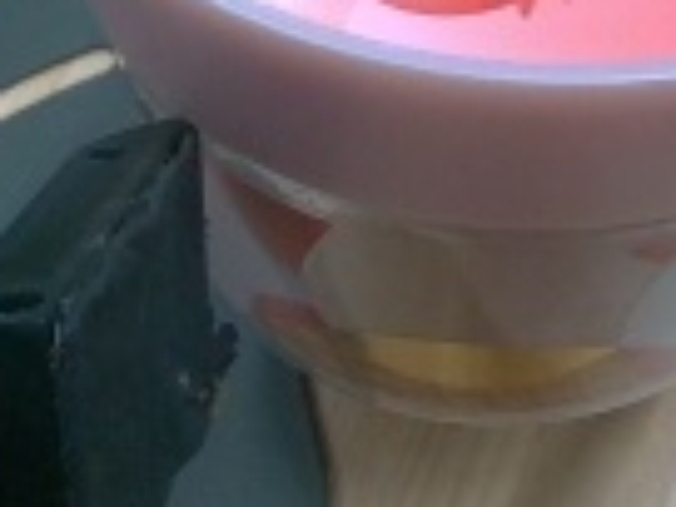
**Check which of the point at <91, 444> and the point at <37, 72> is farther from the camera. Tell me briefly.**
Looks like the point at <37, 72>.

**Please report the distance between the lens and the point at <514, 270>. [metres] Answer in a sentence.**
Its depth is about 0.088 m.

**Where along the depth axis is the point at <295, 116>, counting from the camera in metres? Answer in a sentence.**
Its depth is about 0.079 m.

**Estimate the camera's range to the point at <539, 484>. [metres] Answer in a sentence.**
The depth is 0.165 m.

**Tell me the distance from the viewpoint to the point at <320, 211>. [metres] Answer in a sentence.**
That's 0.089 m.

